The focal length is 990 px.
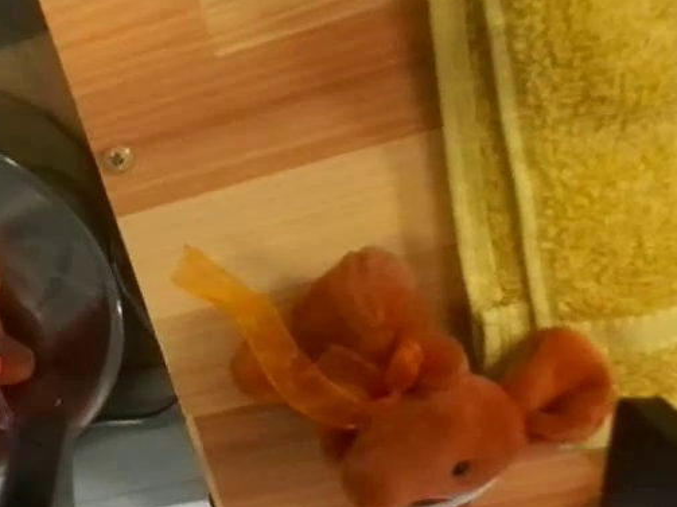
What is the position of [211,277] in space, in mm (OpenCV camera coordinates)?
(-32, 6, 248)

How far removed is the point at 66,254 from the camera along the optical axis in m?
0.316

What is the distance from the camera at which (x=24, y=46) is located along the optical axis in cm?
31.6

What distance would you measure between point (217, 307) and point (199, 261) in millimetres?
13

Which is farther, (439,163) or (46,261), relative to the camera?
(46,261)

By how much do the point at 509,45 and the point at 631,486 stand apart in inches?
4.00

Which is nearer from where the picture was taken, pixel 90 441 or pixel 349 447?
pixel 349 447

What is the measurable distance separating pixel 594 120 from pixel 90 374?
174mm

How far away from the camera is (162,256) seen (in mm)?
250

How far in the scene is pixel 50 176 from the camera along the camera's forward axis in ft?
0.935

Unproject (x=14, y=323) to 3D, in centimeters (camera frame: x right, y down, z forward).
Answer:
(-11.6, 2.5, 34.0)

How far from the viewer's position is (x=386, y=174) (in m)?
0.245

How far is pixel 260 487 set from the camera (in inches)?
10.68

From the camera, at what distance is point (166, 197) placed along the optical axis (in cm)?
24.6

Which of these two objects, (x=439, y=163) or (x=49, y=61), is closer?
(x=439, y=163)

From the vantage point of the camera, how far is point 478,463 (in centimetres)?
22.6

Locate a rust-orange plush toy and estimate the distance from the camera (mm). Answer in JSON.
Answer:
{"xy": [438, 433], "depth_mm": 220}

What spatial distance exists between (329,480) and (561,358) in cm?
7.3
